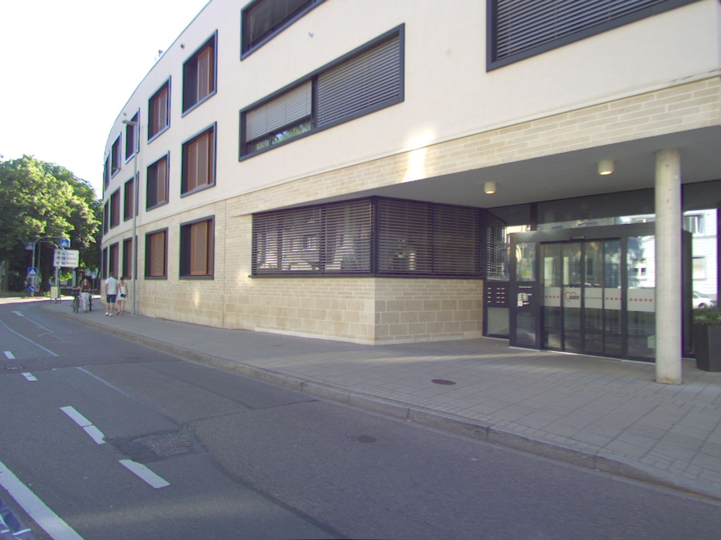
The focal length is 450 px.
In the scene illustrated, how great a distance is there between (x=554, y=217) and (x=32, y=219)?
6335 cm

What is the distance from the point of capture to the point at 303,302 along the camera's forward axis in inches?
452

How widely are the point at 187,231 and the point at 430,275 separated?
30.6ft

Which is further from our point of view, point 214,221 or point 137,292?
point 137,292

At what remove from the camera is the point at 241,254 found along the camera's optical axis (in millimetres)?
13157

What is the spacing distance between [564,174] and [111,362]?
1072 centimetres

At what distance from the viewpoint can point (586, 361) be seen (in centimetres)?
1051

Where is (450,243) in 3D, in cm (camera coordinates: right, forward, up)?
(230, 1158, 65)

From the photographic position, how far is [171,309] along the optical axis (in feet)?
54.9

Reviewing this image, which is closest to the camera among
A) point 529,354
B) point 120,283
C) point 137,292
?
point 529,354

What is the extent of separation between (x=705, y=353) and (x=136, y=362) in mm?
11859

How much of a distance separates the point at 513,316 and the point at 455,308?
1392 mm

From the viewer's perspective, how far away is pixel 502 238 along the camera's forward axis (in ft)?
47.2

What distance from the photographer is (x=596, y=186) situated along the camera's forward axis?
7.93 meters

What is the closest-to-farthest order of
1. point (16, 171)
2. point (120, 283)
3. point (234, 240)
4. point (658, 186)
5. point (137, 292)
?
point (658, 186) → point (234, 240) → point (137, 292) → point (120, 283) → point (16, 171)

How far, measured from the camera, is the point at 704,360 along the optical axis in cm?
750

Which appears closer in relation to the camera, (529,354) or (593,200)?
(593,200)

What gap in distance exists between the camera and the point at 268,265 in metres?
12.6

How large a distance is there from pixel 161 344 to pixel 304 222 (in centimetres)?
596

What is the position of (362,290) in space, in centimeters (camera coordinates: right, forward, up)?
(4, 1030, -45)

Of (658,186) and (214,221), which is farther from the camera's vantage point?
(214,221)

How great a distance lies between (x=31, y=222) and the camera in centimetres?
5149

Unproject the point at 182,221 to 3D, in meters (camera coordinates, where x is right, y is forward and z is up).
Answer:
(-6.52, 16.23, 1.75)
